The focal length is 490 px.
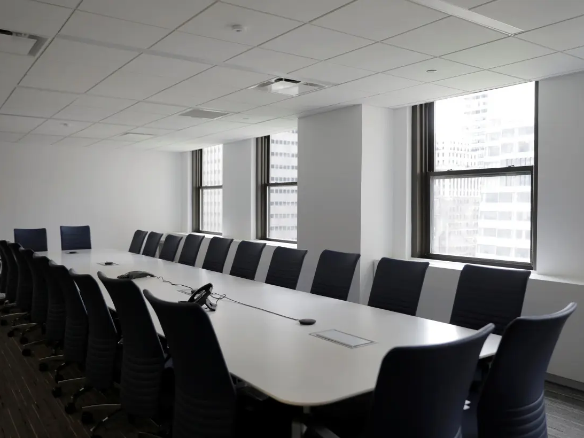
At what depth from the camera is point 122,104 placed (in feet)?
20.0

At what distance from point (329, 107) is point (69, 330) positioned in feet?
13.4

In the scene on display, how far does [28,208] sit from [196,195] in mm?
3491

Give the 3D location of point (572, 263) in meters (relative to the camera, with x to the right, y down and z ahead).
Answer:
(2.67, 0.42, 4.62)

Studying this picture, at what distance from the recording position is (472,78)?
4.80 metres

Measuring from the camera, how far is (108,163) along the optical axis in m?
10.5

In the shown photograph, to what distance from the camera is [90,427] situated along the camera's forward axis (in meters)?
3.43

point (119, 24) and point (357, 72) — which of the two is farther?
point (357, 72)

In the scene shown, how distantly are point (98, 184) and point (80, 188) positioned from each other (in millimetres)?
370

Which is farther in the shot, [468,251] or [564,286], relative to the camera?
[468,251]

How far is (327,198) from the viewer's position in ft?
21.5

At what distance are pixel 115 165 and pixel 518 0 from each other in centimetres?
922

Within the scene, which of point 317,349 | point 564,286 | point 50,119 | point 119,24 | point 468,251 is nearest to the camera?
point 317,349

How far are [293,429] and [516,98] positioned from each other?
4.61m

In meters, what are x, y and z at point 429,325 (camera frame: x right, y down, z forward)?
(0.90, 0.70, 3.17)

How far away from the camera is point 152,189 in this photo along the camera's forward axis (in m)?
11.2

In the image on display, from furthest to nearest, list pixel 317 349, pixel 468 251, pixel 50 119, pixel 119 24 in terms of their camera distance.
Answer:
1. pixel 50 119
2. pixel 468 251
3. pixel 119 24
4. pixel 317 349

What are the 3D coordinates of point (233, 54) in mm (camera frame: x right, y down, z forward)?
(-491, -1386, 4098)

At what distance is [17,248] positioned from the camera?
557cm

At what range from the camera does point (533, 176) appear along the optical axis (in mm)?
5104

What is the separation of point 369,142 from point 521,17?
2994 mm

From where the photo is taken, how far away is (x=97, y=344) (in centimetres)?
324

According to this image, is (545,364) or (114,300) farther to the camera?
(114,300)
